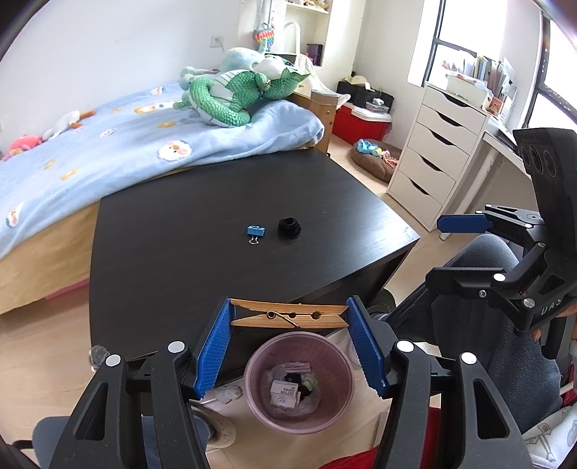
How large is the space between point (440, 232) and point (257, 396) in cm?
119.1

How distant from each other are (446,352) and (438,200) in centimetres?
91.7

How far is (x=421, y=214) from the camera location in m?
1.069

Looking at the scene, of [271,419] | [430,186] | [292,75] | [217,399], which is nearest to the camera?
[271,419]

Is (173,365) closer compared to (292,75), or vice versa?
(173,365)

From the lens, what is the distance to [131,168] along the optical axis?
1.412 feet

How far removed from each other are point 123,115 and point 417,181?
59.96 inches

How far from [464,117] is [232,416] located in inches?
52.73

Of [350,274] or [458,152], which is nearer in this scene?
[350,274]

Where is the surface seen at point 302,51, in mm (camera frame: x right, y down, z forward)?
(103, -1388, 1323)

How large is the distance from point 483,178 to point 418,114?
1.424 ft

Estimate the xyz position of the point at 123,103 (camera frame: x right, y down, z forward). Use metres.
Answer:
(-0.992, -0.807, 0.947)

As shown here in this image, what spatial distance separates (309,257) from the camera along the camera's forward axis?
34.6 centimetres

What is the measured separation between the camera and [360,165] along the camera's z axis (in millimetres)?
1412

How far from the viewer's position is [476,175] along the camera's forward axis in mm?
765

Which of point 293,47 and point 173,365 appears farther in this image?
point 293,47

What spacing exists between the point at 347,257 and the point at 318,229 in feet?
0.236

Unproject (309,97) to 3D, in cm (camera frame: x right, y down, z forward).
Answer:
(6.5, -42.7, 61.9)

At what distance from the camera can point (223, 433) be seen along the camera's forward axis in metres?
0.360

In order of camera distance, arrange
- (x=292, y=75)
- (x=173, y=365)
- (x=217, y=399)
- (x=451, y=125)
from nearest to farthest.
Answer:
(x=173, y=365), (x=217, y=399), (x=292, y=75), (x=451, y=125)

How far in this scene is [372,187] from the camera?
1262 mm

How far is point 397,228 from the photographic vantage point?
0.418 metres

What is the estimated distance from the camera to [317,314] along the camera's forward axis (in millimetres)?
111
